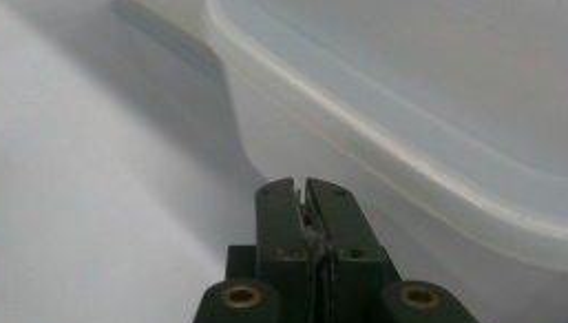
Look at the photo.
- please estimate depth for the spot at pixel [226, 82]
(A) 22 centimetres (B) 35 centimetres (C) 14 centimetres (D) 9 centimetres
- A
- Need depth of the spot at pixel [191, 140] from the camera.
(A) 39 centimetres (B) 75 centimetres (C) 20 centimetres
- C
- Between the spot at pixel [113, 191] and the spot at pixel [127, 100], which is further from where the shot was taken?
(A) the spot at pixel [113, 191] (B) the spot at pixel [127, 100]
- B
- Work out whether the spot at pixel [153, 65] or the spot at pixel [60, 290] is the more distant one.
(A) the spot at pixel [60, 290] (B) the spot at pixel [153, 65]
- B
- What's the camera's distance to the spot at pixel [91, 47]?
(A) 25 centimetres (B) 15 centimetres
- A
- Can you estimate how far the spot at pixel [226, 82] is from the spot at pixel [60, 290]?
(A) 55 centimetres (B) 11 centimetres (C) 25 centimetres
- B
